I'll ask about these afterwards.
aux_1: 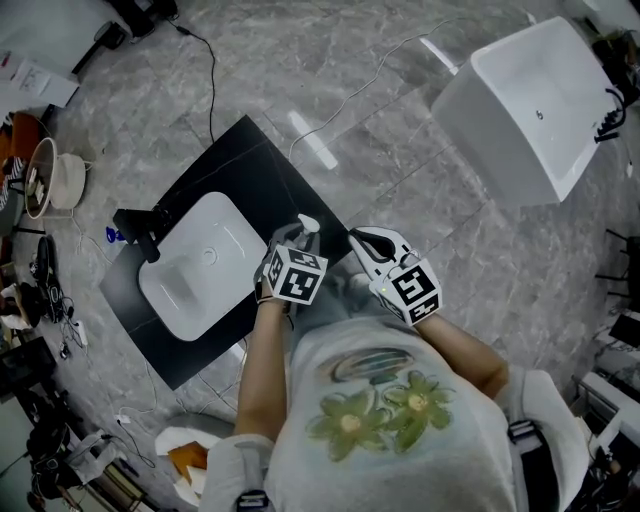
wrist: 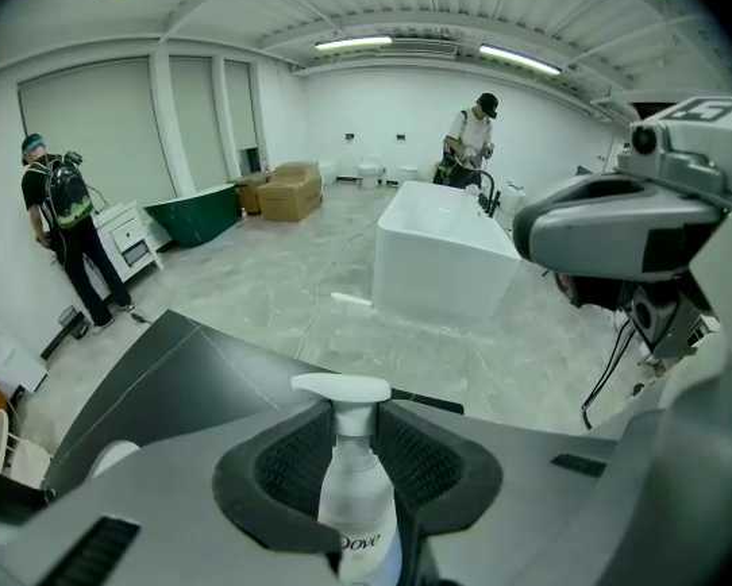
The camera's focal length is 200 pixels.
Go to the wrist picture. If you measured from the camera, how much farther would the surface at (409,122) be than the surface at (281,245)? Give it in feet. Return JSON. {"estimate_ft": 5.3}
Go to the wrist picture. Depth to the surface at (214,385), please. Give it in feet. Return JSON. {"estimate_ft": 0.7}
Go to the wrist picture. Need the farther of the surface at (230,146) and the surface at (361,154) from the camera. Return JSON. {"estimate": "surface at (361,154)"}
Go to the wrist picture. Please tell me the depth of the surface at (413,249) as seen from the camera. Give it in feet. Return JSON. {"estimate_ft": 3.6}
